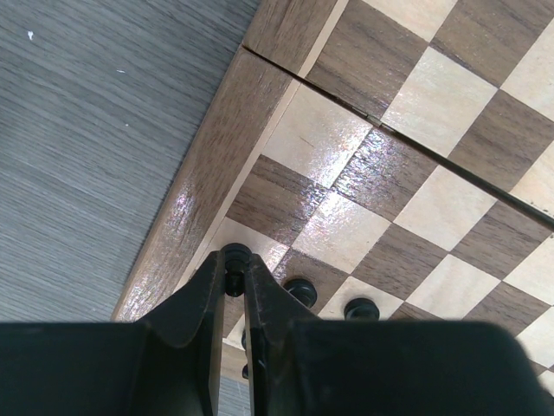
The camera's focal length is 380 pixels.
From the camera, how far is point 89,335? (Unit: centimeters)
I'd say 3.1 centimeters.
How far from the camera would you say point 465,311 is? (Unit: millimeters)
Its depth is about 181 millimeters.
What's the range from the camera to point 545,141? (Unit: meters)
Roughly 0.147 meters.
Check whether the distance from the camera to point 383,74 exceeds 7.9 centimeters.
Yes.
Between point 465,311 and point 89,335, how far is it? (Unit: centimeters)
Around 18.6 centimeters, point to point.
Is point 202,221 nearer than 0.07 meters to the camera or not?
No.
